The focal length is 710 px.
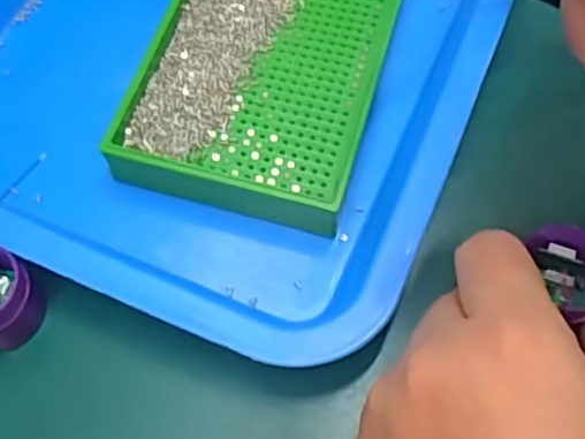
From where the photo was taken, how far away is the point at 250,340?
8.75 inches

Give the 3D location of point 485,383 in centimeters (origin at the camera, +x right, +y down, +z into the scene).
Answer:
(4.5, 3.8, 17.2)

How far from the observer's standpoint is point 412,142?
0.908 ft

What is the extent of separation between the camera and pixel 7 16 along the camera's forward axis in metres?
0.31

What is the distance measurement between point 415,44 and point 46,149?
0.16 metres

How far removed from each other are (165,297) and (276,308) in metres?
0.04

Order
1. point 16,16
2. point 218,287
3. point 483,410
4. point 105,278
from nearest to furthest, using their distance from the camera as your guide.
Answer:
point 483,410 → point 105,278 → point 218,287 → point 16,16

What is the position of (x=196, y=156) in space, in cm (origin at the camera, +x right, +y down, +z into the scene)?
(-3.6, -2.4, 26.2)

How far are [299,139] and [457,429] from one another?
12.7 cm

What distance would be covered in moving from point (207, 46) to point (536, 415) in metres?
0.18

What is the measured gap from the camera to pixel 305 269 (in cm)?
25.7

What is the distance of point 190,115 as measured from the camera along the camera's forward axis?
269 millimetres

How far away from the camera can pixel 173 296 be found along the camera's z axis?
22.8cm

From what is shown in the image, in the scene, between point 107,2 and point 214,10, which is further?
point 107,2

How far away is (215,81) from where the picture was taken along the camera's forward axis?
0.28 m

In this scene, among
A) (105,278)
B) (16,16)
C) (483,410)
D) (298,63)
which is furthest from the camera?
(16,16)

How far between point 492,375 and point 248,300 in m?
0.10

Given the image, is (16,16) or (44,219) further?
(16,16)

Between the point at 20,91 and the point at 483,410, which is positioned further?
the point at 20,91

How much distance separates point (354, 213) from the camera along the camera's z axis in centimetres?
26.7

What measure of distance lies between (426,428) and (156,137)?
0.14 metres

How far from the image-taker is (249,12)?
0.29 metres

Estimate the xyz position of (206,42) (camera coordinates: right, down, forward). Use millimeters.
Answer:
(-35, -72, 284)
